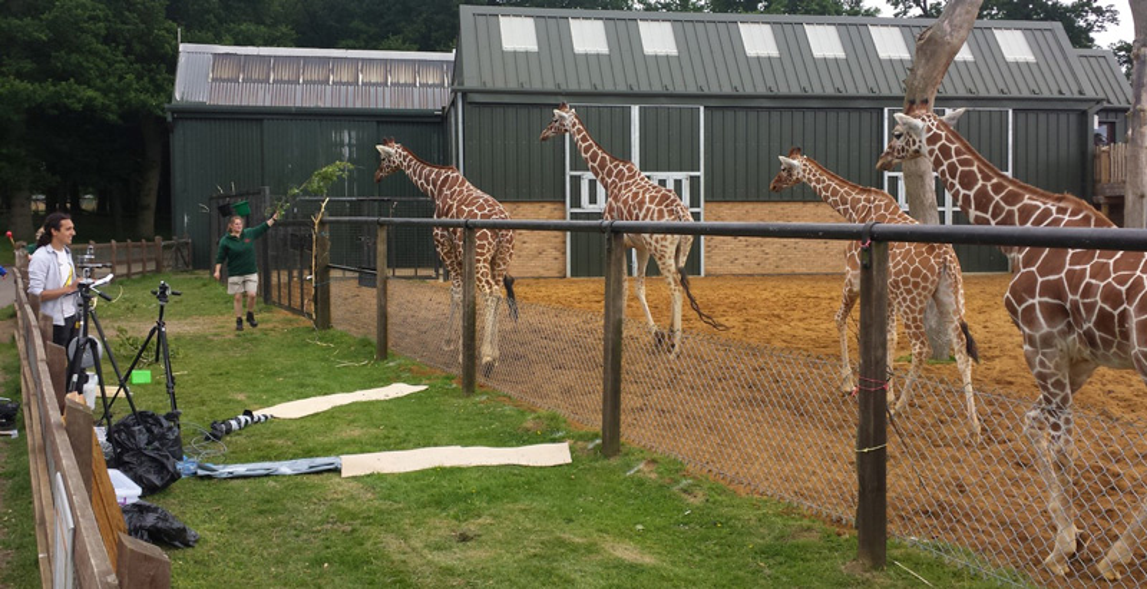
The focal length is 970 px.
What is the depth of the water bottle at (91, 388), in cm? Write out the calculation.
Edges: (91, 372), (91, 409)
Real size: about 28.6 cm
Size in pixels = 409 - 372 = 37 px
Distance = focal length * real size / size in pixels = 970 * 28.6 / 37 = 749.8 cm
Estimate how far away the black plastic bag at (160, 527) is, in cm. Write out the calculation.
Edges: (121, 509), (199, 539)
Real size: about 42.5 cm
Size in pixels = sqrt((199 - 121)^2 + (539 - 509)^2) = 84 px
Distance = focal length * real size / size in pixels = 970 * 42.5 / 84 = 490.8 cm
